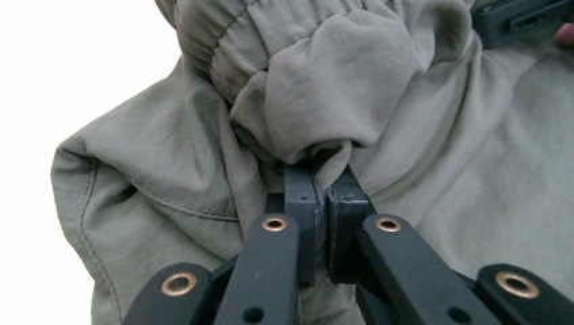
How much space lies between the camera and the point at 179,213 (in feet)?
0.334

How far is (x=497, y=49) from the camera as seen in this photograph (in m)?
0.177

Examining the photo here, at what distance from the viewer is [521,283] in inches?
2.17

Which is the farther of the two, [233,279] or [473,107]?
[473,107]

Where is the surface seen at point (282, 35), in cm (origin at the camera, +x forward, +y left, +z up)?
(8.9, 0.2, 3.9)

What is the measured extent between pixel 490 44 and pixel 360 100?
137 millimetres

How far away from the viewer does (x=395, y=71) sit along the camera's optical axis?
3.67 inches

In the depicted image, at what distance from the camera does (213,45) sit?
0.311 ft

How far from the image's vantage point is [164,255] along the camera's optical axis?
4.31 inches

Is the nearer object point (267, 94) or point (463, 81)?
point (267, 94)

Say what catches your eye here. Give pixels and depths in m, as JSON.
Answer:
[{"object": "gathered waistband", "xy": [271, 27], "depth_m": 0.088}]

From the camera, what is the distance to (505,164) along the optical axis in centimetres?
16.1

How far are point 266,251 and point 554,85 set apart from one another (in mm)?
215

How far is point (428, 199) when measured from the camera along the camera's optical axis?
12.8 centimetres

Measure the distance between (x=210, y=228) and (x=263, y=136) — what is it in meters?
0.039

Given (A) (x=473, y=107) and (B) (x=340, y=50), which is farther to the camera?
(A) (x=473, y=107)

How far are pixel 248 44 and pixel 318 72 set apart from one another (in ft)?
0.081

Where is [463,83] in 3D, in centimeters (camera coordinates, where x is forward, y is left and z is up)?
(16.3, -9.9, 4.4)
